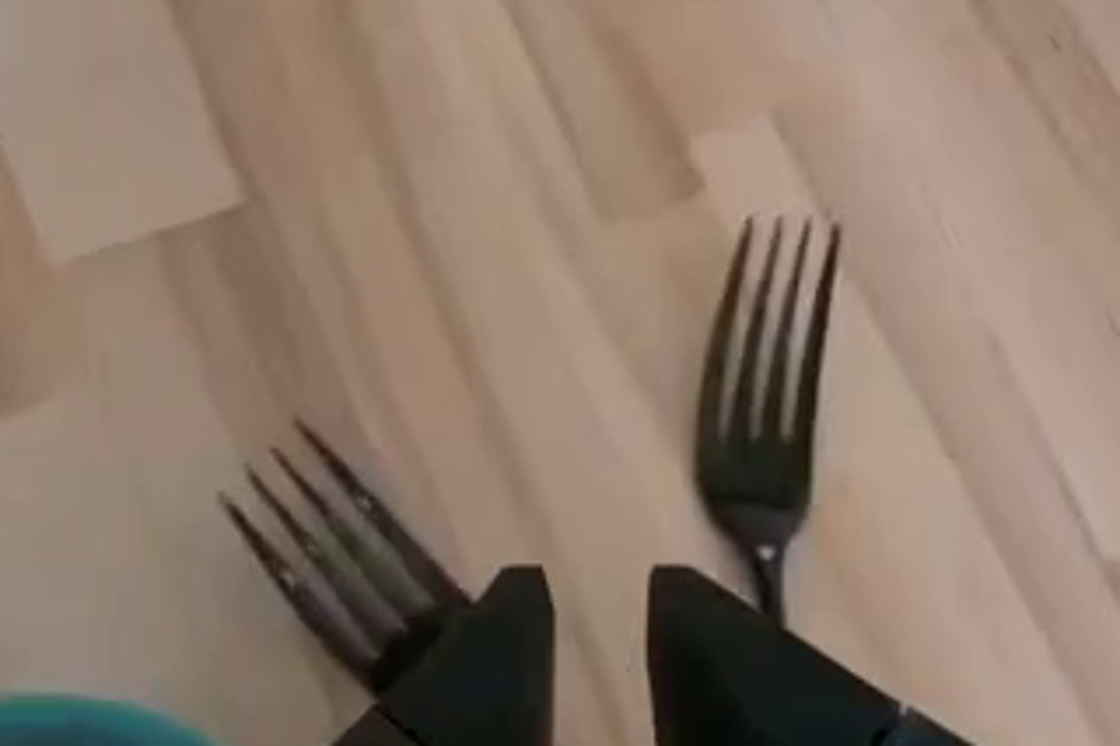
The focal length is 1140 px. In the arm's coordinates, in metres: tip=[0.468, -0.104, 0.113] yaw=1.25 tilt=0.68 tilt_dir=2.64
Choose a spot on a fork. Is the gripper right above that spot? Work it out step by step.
Fork: pixel (761, 387)
Where the gripper would land: (472, 691)
Offset right in the picture ≈ 0.061 m
Offset up in the picture ≈ 0.064 m
Picture right, in the arm's axes = (cos(yaw), sin(yaw)) = (cos(1.25), sin(1.25)) = (0.315, 0.949)
Picture up, in the arm's axes = (-sin(yaw), cos(yaw)) = (-0.949, 0.315)
Move = offset right · picture right + offset up · picture up = 0.061 · (0.315, 0.949) + 0.064 · (-0.949, 0.315) = (-0.042, 0.078) m
Goal = tip + move = (0.468, -0.104) + (-0.042, 0.078) = (0.426, -0.026) m
Length of the move = √((-0.042)² + 0.078²) = 0.089 m
Lined up (within 0.02 m)? 0.089 ≥ 0.02, so no
